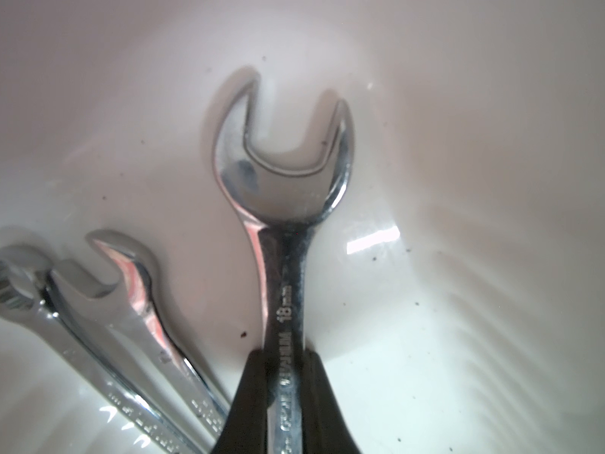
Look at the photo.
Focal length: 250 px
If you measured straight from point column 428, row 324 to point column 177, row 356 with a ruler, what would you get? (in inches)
They're about 3.7 inches apart.
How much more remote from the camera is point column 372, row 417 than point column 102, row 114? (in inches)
Around 2.2 inches deeper.
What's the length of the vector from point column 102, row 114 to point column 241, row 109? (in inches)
Close to 1.3 inches.
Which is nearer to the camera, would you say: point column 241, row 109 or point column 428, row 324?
It's point column 241, row 109.
